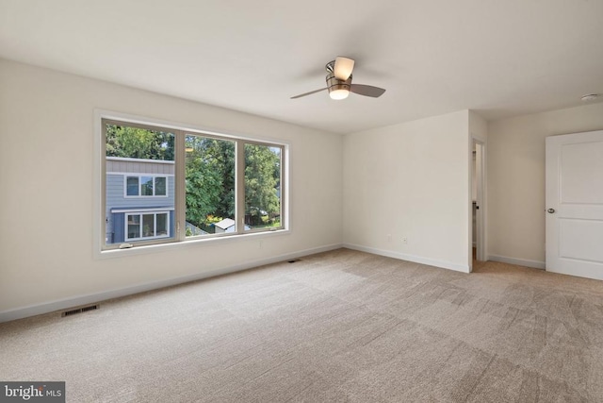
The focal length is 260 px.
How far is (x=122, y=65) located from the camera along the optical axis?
267 centimetres

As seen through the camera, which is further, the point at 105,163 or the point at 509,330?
the point at 105,163

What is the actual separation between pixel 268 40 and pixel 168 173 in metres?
2.37

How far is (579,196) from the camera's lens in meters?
3.86

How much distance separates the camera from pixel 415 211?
4.74 metres

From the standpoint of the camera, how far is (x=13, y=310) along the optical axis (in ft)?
8.57

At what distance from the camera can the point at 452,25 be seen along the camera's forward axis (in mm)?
2023

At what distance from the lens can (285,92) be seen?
3.35 m

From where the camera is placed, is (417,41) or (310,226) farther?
(310,226)

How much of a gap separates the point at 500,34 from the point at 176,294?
13.7ft

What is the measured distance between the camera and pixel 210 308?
289 cm

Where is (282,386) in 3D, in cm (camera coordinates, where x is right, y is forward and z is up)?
(-13, 174, -122)

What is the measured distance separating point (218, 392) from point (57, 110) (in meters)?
3.21

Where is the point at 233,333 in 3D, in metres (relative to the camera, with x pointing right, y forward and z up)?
(-0.62, 2.39, -1.20)

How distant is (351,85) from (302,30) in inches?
27.7

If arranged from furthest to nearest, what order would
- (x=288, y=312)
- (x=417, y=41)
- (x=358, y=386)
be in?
1. (x=288, y=312)
2. (x=417, y=41)
3. (x=358, y=386)

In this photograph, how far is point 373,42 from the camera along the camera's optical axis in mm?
2250

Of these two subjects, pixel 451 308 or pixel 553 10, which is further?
pixel 451 308

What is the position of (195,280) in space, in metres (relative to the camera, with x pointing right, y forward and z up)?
(-1.52, 3.76, -1.13)

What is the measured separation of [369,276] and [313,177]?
226 centimetres

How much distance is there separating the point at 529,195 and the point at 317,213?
3.67 m

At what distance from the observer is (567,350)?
2.10 metres

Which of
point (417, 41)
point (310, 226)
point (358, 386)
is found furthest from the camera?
point (310, 226)
